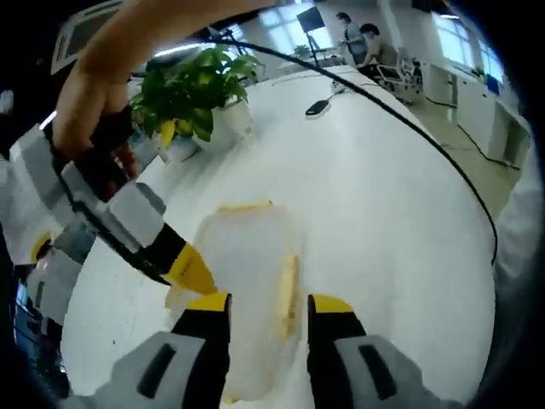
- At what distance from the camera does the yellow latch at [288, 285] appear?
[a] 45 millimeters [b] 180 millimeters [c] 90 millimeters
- [b]
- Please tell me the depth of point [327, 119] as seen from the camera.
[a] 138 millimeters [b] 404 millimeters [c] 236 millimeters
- [b]
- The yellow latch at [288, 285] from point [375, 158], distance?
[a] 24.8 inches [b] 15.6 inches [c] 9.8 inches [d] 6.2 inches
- [c]
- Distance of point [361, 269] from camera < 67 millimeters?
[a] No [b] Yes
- [a]
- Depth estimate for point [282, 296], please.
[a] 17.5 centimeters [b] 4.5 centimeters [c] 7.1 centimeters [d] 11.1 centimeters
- [a]
